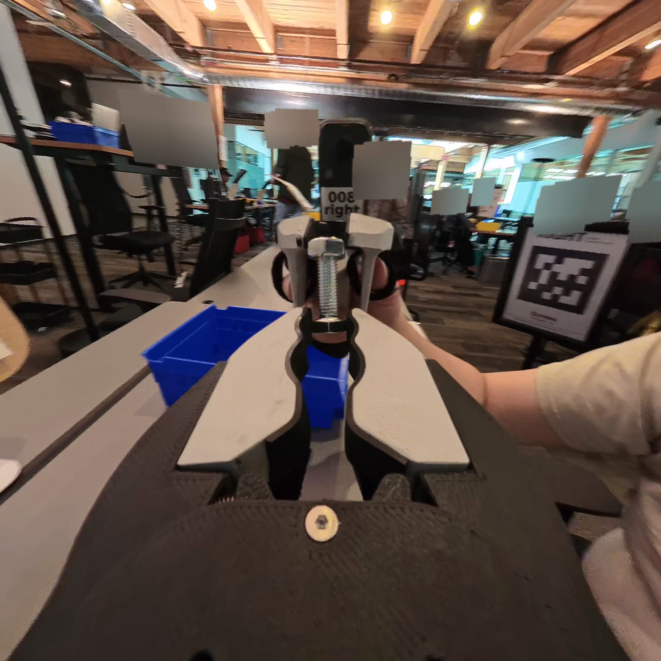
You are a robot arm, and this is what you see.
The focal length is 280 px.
<question>10 cm: is the bolt at (327, 282) farther than that from the camera?
a. No
b. Yes</question>
<answer>b. Yes</answer>
<question>Give me the range from the camera to the grey table at (64, 386).
a. 14.4 cm
b. 46.5 cm
c. 21.3 cm
d. 31.4 cm</question>
<answer>b. 46.5 cm</answer>
<question>quick check: the nut at (328, 326) or point (139, 408) closer to cam?
a. the nut at (328, 326)
b. point (139, 408)</question>
<answer>a. the nut at (328, 326)</answer>
